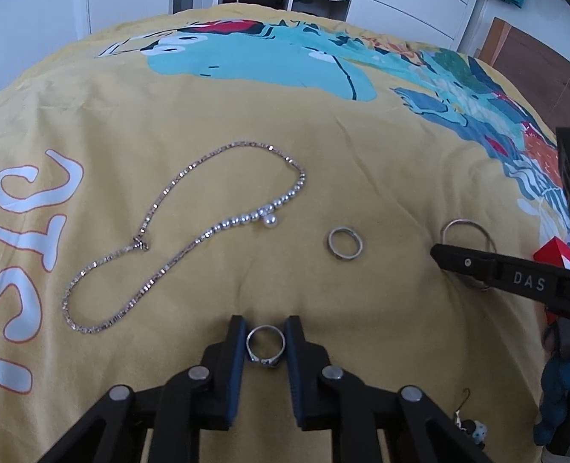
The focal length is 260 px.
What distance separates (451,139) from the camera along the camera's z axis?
0.273 metres

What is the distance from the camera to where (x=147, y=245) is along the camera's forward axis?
0.122 metres

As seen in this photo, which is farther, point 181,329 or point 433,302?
point 433,302

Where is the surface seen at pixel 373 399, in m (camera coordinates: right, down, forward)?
(0.029, 0.051, 0.066)

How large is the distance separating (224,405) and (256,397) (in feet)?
0.108

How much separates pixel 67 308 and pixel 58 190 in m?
0.089

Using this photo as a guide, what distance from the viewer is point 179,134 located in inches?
6.92

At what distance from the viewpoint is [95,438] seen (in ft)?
0.127

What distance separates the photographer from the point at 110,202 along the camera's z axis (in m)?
0.132

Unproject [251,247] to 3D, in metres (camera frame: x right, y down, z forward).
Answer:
(-0.017, 0.008, 0.133)

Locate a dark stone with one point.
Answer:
(266, 345)

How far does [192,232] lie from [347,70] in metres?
0.361

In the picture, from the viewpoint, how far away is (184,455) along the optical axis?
0.127 feet

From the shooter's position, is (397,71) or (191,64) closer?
(191,64)

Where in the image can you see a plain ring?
(345, 244)

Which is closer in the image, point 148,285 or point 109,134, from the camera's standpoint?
point 148,285

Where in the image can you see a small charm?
[470,424]

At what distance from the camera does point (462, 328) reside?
127 mm

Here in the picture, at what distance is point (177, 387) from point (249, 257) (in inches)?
2.98

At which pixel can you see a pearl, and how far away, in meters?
(270, 220), 0.145 meters

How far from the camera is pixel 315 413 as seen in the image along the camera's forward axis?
0.201 feet
